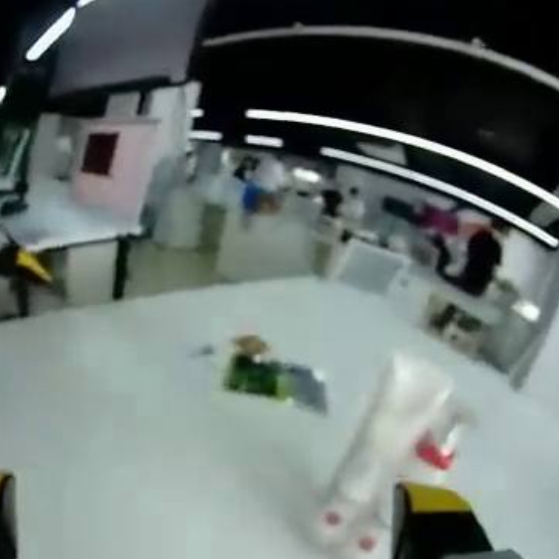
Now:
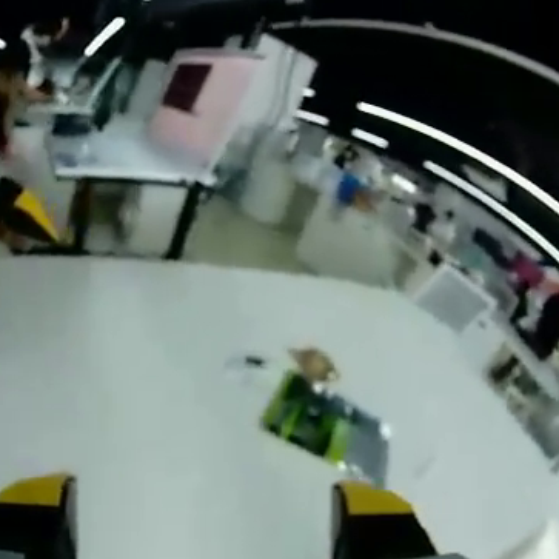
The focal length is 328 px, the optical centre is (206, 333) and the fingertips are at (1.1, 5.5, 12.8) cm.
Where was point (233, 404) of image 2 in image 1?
[198, 381]
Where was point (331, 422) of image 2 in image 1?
[274, 377]
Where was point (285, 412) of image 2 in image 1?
[238, 376]
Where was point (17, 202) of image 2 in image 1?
[18, 261]
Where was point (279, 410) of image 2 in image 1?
[233, 376]
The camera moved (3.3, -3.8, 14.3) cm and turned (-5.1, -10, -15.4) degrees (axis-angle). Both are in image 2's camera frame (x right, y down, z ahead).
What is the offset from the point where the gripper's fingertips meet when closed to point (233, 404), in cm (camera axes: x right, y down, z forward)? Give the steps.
Same point in image 1: (198, 381)
Lens distortion: small
With the camera's turn undone = (198, 381) rotated by (5.1, 10, 15.4) degrees = (246, 356)
Shift in y = 356 - 404 = -48 px
Pixels from centre = 356 - 333 = 23 px
Depth = (focal length · move down - pixels from centre · move ahead) / shift = (328 · (-3.8) - 23 · 14.3) / (-48) = (-1246.4 - 328.9) / (-48) = -1575.3 / (-48) = 32.8 cm
Right of the camera ≈ 2.8 cm
Down from the camera ≈ 7.3 cm
Offset = (right, down, depth) - fingertips = (2.8, 7.3, 32.8) - (1.1, 5.5, 12.8) = (1.7, 1.8, 20.0) cm
Between the fingers? no
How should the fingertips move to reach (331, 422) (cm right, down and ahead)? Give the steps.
Same point in image 1: (274, 377)
Lens distortion: too large to triangulate
Depth by eye ≈ 34.3 cm
Right of the camera ≈ 14.2 cm
Down from the camera ≈ 10.2 cm
Offset = (right, down, depth) - fingertips = (14.2, 10.2, 34.3) - (1.1, 5.5, 12.8) = (13.1, 4.7, 21.5) cm
Between the fingers? no
